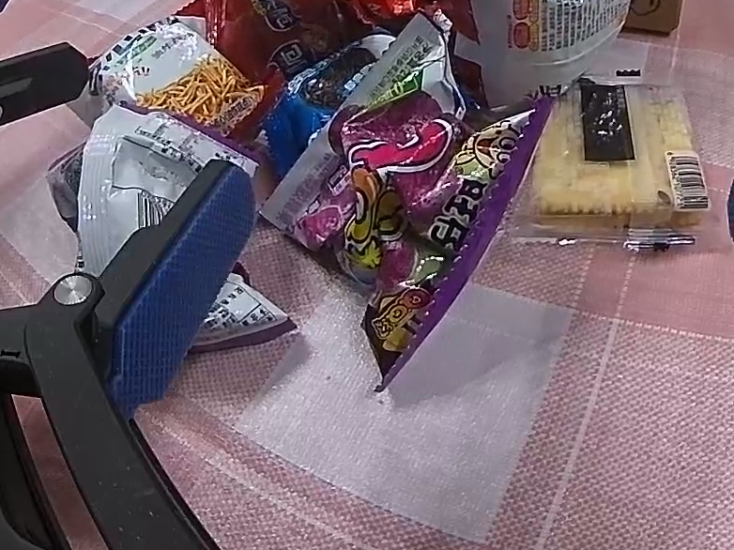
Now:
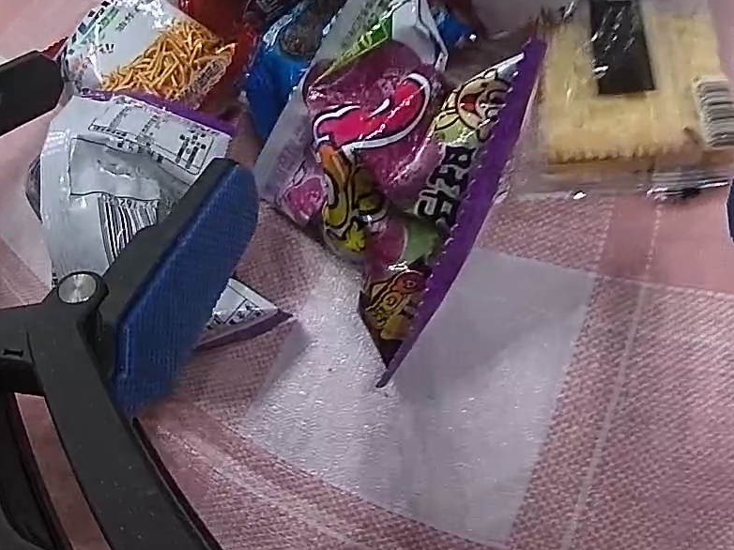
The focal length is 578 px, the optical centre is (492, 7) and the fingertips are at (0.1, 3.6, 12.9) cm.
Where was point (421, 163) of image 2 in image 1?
[440, 192]
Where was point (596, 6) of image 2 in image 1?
[586, 89]
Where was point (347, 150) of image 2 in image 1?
[381, 172]
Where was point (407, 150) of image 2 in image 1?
[429, 180]
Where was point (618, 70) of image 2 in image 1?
[603, 142]
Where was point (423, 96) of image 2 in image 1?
[446, 137]
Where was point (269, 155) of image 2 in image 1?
[286, 188]
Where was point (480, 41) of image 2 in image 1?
[482, 111]
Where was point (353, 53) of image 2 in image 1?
[385, 99]
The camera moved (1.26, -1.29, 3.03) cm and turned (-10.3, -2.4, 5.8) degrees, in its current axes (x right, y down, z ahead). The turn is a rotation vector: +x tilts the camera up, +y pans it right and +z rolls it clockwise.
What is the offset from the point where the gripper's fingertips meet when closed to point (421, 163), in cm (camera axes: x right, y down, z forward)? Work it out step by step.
Match in image 1: (440, 192)
Lens distortion: small
Corrected for the turn = (440, 192) rotated by (10.3, 2.4, -5.8) degrees = (479, 85)
Disparity in y = 85 − 163 = -78 px
Pixels from centre = 85 − 7 = 78 px
Depth = (focal length × move down − pixels from centre × move ahead) ÷ disparity = (578 × (-1.29) − 78 × 3.03) ÷ (-78) = (-745.62 − 236.34) ÷ (-78) = -981.96 ÷ (-78) = 12.6 cm
Right of the camera = (x − centre x) × depth ÷ focal length = (421 − 492) × 12.6 ÷ 578 = -1.5 cm
Down from the camera = (y − centre y) × depth ÷ focal length = (163 − 7) × 12.6 ÷ 578 = 3.4 cm
Offset = (right, down, depth) − fingertips = (-1.5, 3.4, 12.6) − (0.1, 3.6, 12.9) = (-1.6, -0.2, -0.3) cm
Between the fingers? yes
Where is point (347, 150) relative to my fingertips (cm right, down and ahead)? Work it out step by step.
Match in image 1: (381, 172)
Lens distortion: small
Corrected for the turn = (381, 172) rotated by (10.3, 2.4, -5.8) degrees = (421, 72)
Disparity in y = 72 − 150 = -78 px
Pixels from centre = 72 − 7 = 65 px
Depth = (focal length × move down − pixels from centre × move ahead) ÷ disparity = (578 × (-1.29) − 65 × 3.03) ÷ (-78) = (-745.62 − 196.95) ÷ (-78) = -942.57 ÷ (-78) = 12.1 cm
Right of the camera ≈ -3.2 cm
Down from the camera ≈ 3.1 cm
Offset = (right, down, depth) − fingertips = (-3.2, 3.1, 12.1) − (0.1, 3.6, 12.9) = (-3.3, -0.5, -0.8) cm
Between the fingers? maybe
